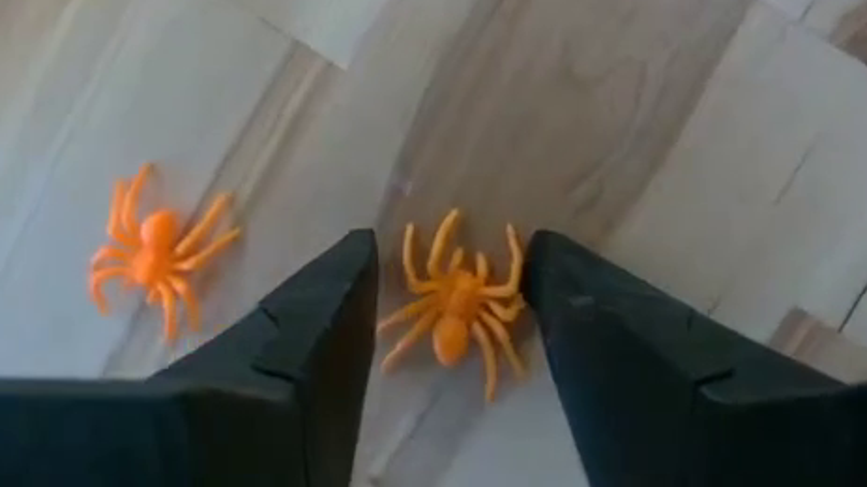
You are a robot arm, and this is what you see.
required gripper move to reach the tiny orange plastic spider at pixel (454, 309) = Left 3 millimetres / down 2 millimetres / back 11 millimetres.
